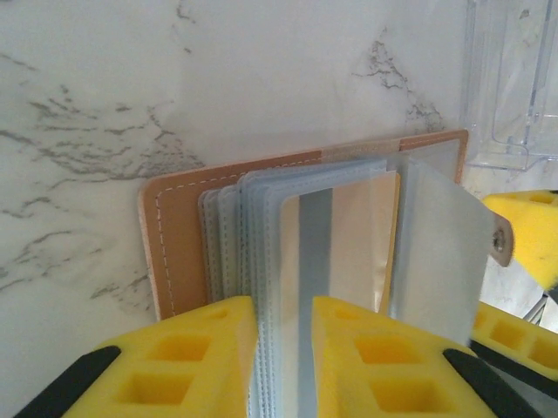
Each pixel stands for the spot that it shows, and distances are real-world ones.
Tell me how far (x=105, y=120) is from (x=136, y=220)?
0.074ft

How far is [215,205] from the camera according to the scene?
85 mm

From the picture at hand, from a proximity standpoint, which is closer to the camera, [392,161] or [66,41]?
[66,41]

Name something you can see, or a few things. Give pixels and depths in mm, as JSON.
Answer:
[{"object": "leather cover", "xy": [183, 235], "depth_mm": 83}, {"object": "pale credit card", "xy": [349, 235], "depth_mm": 109}]

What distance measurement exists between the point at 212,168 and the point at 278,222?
0.02 m

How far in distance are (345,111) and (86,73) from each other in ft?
0.26

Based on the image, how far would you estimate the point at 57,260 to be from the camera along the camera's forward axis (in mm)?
69

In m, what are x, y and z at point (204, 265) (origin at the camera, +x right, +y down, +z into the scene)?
(-0.019, 0.015, 0.089)

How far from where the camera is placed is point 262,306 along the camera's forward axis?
0.09 meters

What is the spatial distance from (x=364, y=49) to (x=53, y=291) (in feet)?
0.36

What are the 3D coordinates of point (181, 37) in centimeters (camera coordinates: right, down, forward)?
(-2.1, -3.7, 7.4)

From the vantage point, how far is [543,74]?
0.25 meters

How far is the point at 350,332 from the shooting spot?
0.07 m

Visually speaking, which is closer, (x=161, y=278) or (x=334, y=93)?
(x=161, y=278)

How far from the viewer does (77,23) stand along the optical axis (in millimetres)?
61

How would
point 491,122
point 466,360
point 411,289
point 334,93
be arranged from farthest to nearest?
point 491,122 → point 411,289 → point 334,93 → point 466,360

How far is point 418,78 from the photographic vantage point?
0.457 ft

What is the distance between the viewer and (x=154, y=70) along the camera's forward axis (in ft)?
0.23
